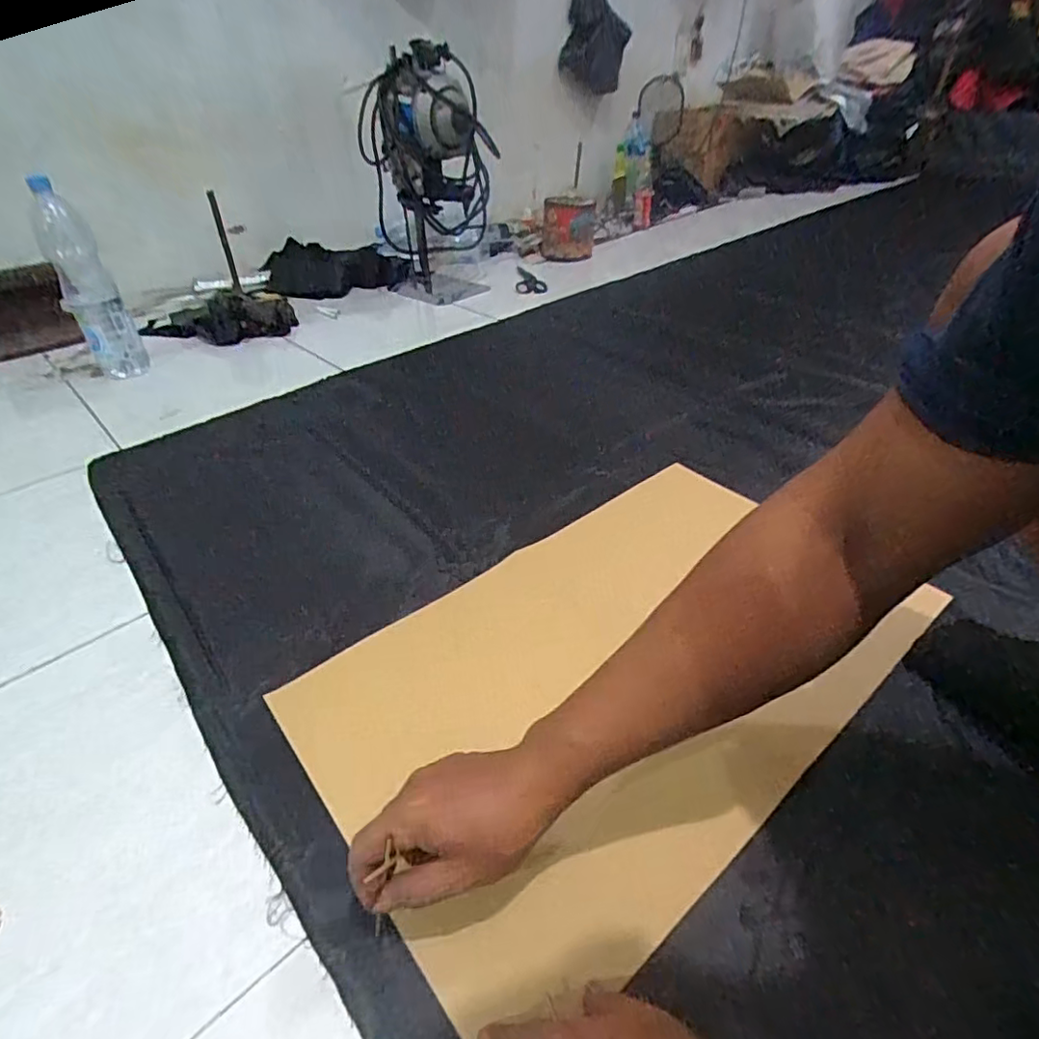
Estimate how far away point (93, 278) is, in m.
0.997
